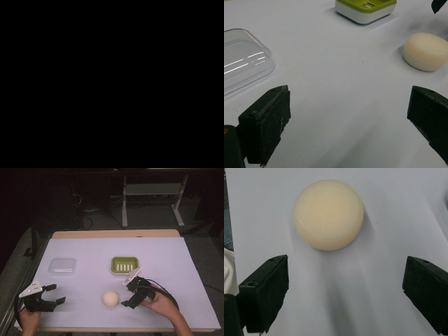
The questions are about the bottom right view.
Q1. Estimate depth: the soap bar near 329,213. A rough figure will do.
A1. 0.13 meters

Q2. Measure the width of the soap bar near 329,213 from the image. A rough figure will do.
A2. 0.06 meters

